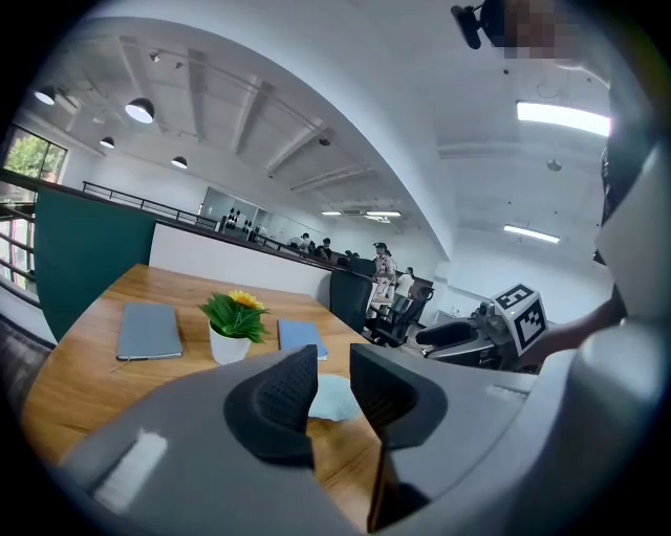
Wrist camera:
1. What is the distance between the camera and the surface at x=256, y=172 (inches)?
approx. 178.8 inches
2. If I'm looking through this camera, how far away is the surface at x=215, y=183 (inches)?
approx. 153.9 inches
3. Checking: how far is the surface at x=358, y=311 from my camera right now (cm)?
approx. 129.2 centimetres
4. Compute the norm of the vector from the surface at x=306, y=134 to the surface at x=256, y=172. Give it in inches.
approx. 105.8 inches
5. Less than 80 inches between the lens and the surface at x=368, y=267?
yes
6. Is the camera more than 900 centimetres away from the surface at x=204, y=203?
no
